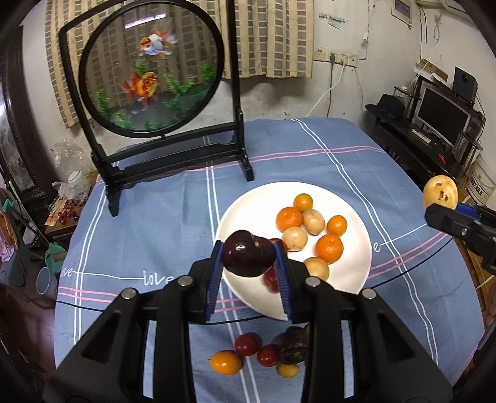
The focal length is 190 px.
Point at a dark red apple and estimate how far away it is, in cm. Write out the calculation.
Location: (248, 255)
Endpoints: (223, 245), (272, 265)
Span in pixels = √((272 - 223)² + (265 - 245)²) = 53 px
Physical span ≈ 3.1 cm
Distance from the camera = focal length · physical span / span in pixels = 190 · 3.1 / 53 = 11.1 cm
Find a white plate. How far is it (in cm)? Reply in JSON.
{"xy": [254, 211], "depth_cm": 34.5}
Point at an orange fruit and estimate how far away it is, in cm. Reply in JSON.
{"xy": [329, 248], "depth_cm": 25.7}
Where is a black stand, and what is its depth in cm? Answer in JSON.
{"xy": [117, 179], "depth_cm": 39.7}
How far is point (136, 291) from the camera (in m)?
0.065
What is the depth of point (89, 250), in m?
0.289
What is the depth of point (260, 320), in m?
0.224
